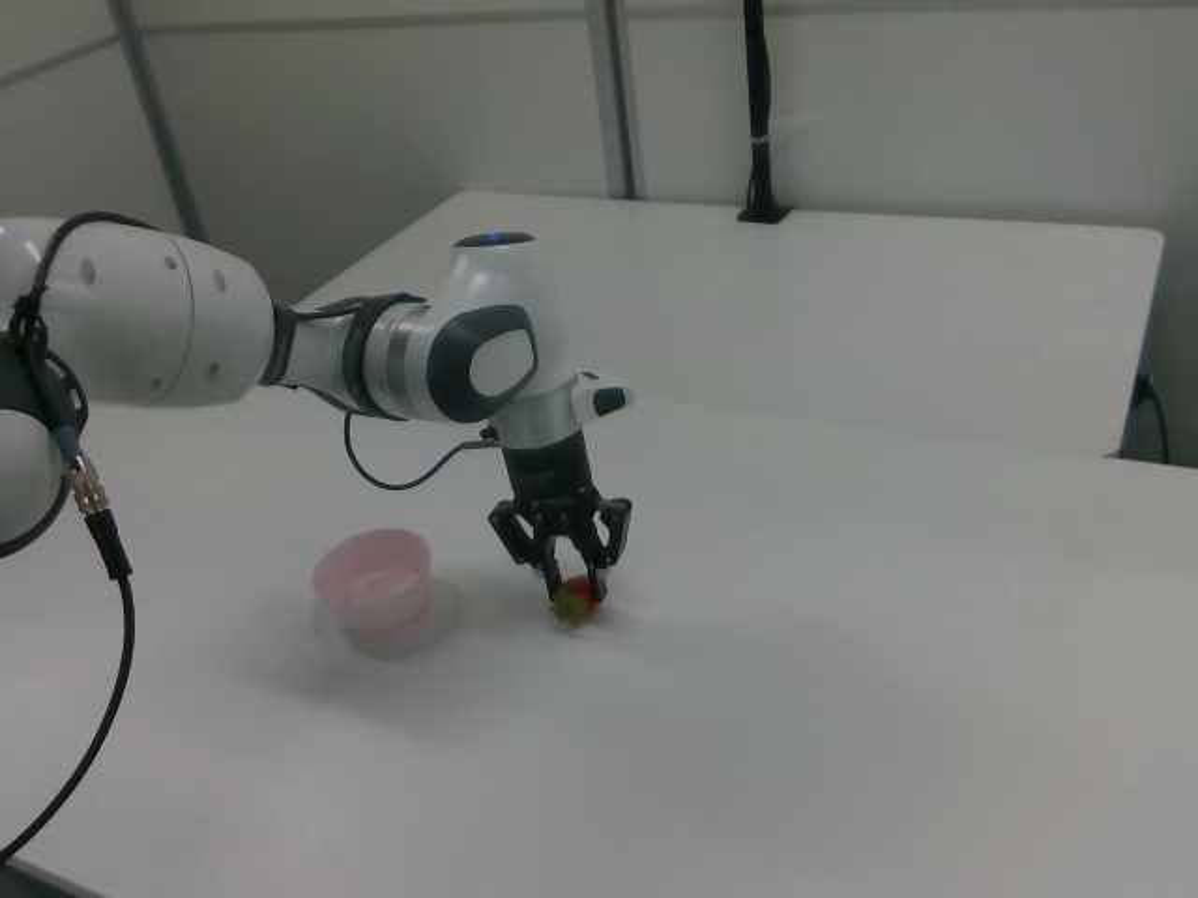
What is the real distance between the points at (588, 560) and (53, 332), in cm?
54.4
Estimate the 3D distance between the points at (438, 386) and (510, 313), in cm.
8.8
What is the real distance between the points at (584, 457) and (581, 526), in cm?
6.6
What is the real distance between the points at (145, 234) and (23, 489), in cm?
19.2
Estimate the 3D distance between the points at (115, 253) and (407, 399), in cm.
27.9
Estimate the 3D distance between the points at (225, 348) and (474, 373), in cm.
22.1
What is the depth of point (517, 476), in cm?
100.3
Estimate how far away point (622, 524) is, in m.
1.025
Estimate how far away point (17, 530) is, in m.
0.567
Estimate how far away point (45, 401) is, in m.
0.577
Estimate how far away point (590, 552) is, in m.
1.045
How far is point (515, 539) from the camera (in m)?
1.069
